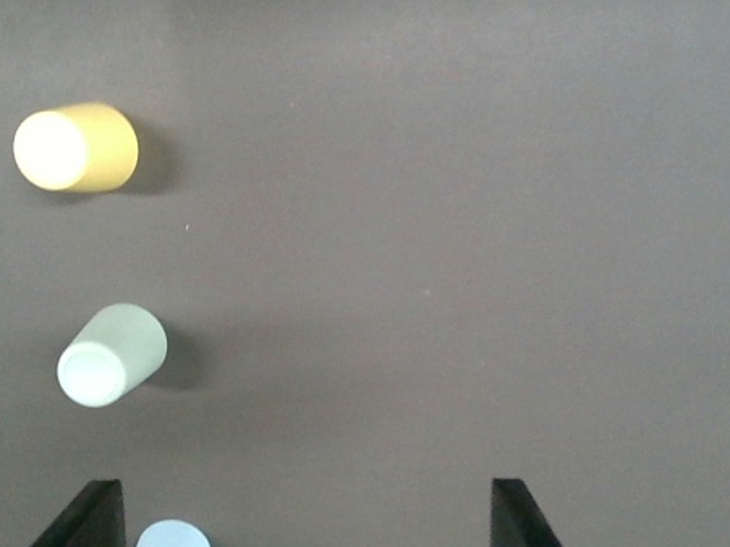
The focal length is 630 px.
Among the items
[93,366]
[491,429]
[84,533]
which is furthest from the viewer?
[491,429]

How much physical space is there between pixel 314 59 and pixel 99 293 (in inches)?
11.19

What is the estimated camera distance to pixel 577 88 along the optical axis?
1.754 ft

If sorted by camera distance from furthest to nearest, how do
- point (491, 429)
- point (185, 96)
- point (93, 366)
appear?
1. point (491, 429)
2. point (185, 96)
3. point (93, 366)

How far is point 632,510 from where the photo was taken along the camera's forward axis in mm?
630

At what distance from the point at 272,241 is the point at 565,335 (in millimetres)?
282

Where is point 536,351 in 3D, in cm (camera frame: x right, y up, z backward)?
(15.8, -7.3, -58.8)

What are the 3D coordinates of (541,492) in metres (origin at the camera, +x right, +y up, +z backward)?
(0.174, -0.217, -0.622)

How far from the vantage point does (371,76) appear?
0.53m

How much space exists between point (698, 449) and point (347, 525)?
351 millimetres

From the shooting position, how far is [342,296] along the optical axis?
1.868 ft

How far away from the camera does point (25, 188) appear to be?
0.54 meters

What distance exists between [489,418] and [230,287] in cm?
27.4

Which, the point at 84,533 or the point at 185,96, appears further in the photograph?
the point at 185,96

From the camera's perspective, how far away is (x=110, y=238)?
55.0 cm

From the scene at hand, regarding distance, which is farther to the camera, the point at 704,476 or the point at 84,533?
the point at 704,476

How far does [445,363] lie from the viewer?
23.12 inches

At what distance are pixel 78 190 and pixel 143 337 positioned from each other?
0.450 ft

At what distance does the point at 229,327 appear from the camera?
1.878 ft

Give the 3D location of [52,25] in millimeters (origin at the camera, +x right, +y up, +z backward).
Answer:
(-260, 207, -508)

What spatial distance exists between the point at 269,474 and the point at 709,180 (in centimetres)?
48.5

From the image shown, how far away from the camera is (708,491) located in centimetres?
62.8

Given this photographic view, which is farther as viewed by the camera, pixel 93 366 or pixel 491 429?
pixel 491 429
